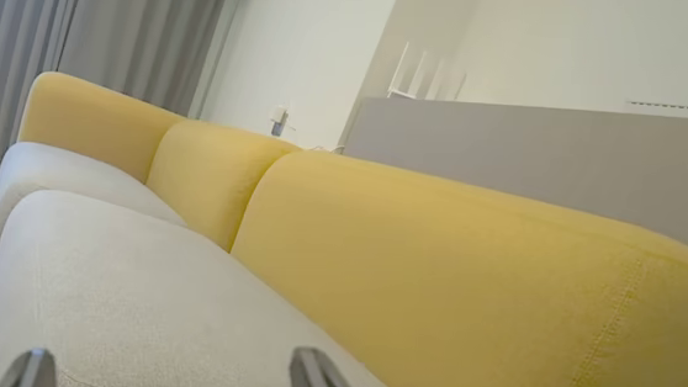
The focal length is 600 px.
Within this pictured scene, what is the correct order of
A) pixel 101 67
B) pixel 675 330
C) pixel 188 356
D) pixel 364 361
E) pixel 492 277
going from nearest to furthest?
pixel 188 356 < pixel 675 330 < pixel 492 277 < pixel 364 361 < pixel 101 67

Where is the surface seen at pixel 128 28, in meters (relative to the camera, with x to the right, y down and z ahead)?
(-1.203, -0.950, 3.470)

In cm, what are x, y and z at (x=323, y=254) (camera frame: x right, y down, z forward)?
(-4.0, 12.5, 130.0)

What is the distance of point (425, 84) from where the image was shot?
2.090 m

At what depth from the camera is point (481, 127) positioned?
156.2 cm

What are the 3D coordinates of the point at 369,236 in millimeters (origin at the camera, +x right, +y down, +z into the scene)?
(45, 81, 1195)

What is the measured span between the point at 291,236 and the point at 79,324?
0.835 meters

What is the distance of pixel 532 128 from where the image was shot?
143.8 cm

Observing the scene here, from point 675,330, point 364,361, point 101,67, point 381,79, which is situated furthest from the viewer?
point 101,67

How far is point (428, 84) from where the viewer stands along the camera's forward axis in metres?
2.093

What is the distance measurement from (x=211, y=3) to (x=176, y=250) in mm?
2815

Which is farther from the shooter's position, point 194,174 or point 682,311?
point 194,174

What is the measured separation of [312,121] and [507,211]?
1340 mm

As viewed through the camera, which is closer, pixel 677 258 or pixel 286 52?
pixel 677 258

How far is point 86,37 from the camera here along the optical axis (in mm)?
3364

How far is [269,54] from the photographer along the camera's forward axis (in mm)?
2844

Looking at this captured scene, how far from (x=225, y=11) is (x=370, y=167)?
255.3 centimetres

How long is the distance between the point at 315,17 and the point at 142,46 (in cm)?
142.1

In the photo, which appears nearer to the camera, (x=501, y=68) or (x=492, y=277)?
(x=492, y=277)

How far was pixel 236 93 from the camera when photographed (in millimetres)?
3061

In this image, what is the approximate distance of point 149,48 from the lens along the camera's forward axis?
354.3cm

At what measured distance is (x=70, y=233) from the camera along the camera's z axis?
0.994 meters

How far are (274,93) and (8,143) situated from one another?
1.681m
